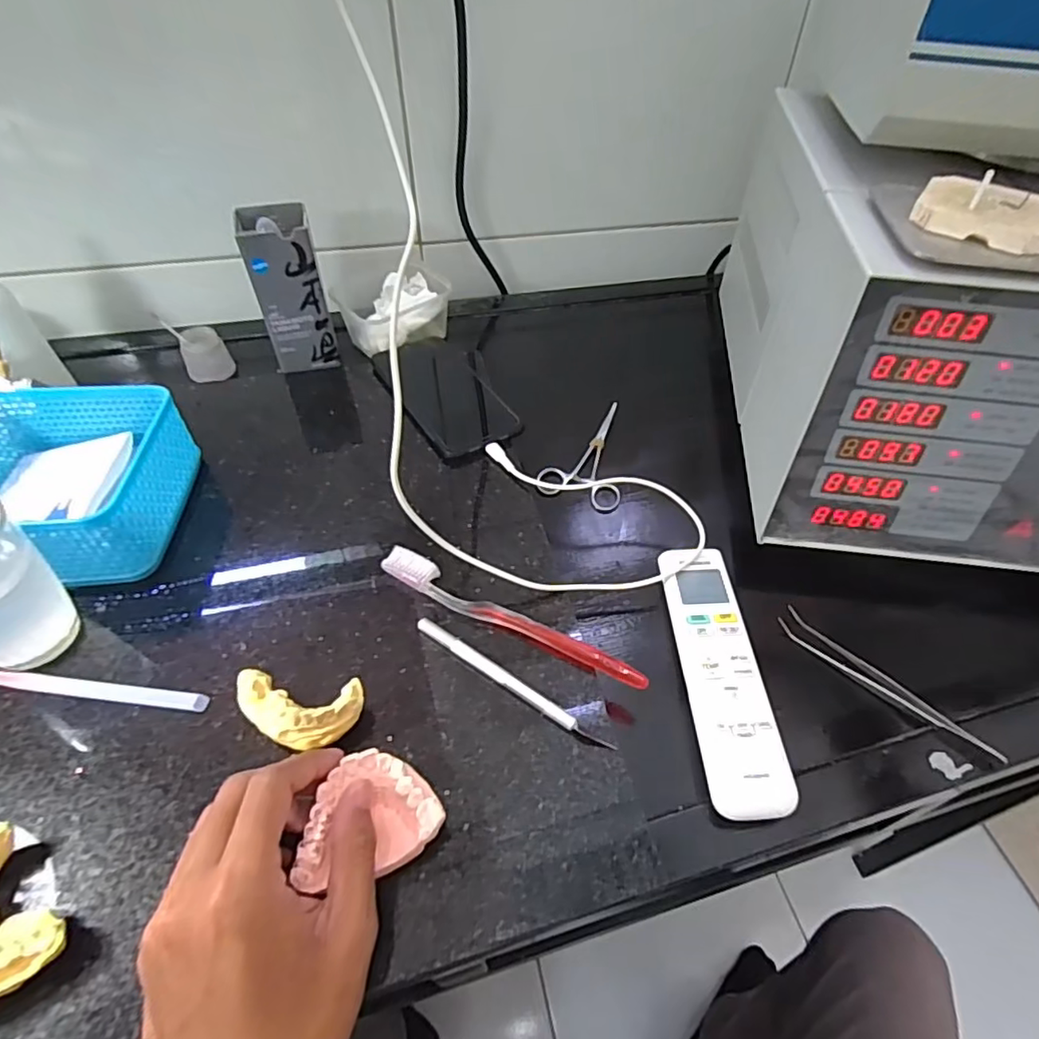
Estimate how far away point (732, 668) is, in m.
0.369
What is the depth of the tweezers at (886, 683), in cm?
38.5
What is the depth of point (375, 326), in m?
0.570
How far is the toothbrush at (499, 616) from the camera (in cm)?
38.3
